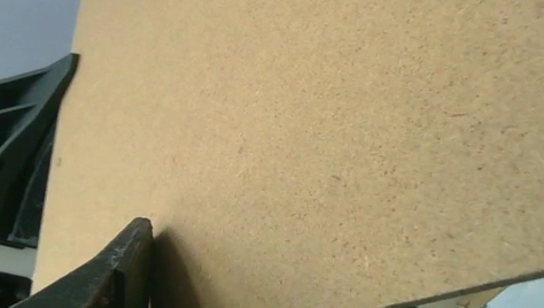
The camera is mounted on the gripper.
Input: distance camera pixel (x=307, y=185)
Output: Somewhere near 10.8 centimeters.
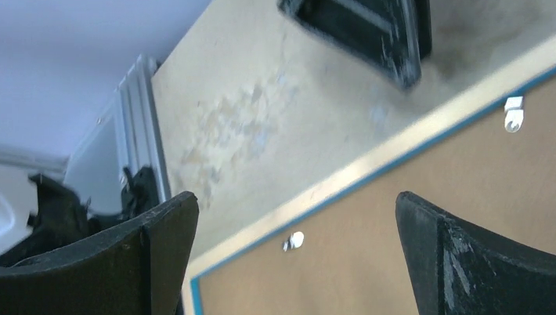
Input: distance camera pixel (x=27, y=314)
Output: Somewhere near 5.9 centimeters.
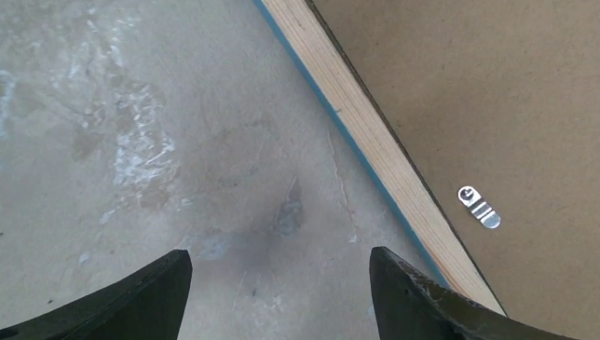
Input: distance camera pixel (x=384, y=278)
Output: Somewhere near 12.4 centimeters.
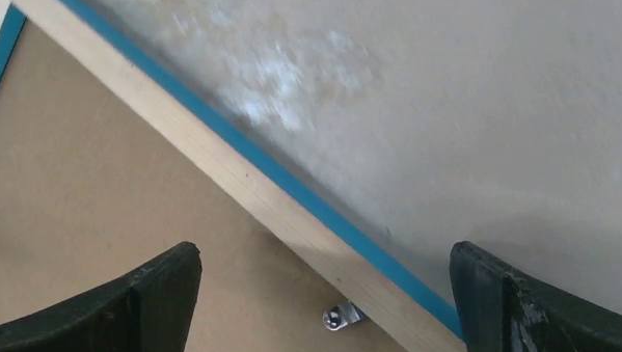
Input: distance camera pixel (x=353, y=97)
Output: Somewhere near 16.3 centimeters.
